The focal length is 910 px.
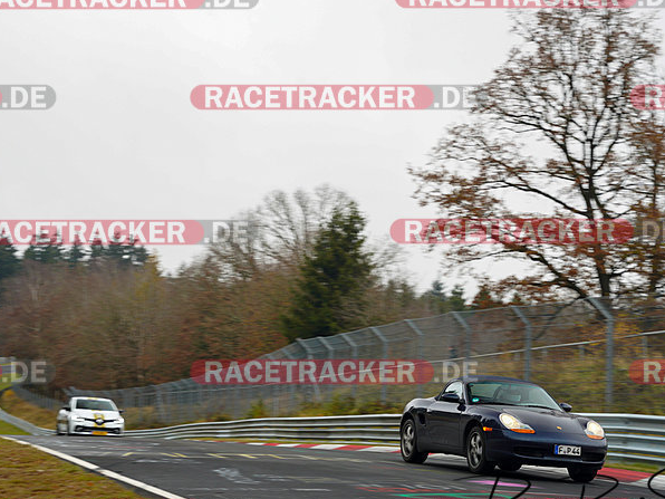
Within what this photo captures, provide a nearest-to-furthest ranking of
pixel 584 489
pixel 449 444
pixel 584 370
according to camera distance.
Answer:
pixel 584 489
pixel 449 444
pixel 584 370

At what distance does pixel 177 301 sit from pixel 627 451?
53349 millimetres

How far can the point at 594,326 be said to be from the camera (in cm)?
1636

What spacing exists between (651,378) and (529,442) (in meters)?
4.65

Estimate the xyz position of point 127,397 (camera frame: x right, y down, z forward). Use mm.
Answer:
(-11978, 8683, 53381)

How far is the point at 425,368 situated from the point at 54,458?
10.7 metres

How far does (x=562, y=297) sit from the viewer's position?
92.6ft

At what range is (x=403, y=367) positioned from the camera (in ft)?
72.4

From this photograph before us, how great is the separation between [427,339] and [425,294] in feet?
177

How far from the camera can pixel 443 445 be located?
1290 cm

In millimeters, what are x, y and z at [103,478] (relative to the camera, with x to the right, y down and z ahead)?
(-2505, 2499, 9959)

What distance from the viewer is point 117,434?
31.8 meters

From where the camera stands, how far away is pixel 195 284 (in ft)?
203

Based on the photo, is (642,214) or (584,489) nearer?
(584,489)

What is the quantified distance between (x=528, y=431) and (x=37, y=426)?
161 feet

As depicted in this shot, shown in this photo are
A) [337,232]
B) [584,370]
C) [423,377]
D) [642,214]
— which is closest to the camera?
[584,370]

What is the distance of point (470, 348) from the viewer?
64.3 feet

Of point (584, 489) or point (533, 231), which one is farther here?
point (533, 231)

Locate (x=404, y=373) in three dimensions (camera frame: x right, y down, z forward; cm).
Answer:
(174, 300, 2213)

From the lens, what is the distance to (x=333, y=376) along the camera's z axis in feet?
83.4

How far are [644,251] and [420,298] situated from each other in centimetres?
4005

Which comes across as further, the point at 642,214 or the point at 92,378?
the point at 92,378

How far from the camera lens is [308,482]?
10.3 metres
